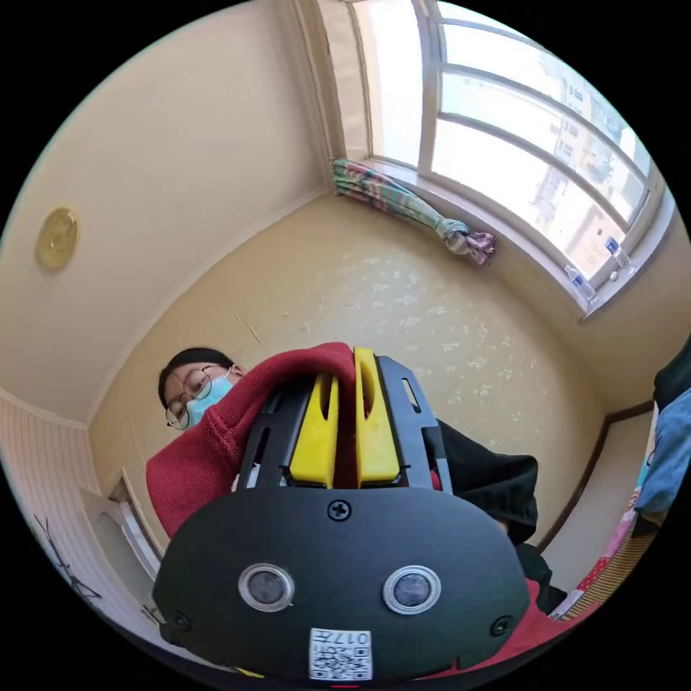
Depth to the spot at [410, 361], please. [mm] 984 millimetres
